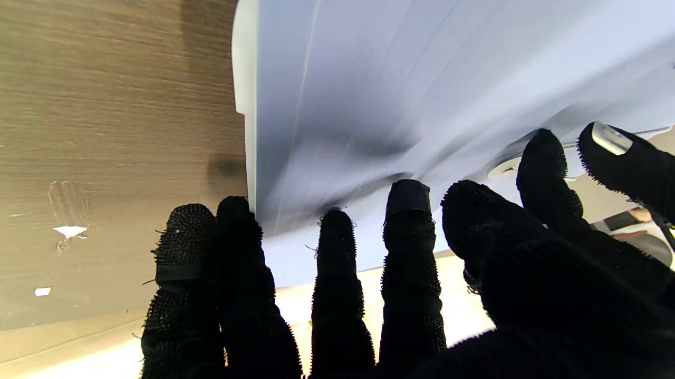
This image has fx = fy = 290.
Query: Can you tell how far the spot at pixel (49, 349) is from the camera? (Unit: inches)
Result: 13.8 inches
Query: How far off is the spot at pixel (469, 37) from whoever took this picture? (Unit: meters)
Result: 0.076 meters
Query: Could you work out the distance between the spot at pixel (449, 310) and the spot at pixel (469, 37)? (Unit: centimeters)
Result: 60.6 centimeters
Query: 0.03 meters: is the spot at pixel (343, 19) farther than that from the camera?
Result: Yes
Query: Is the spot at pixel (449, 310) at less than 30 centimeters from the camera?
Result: No
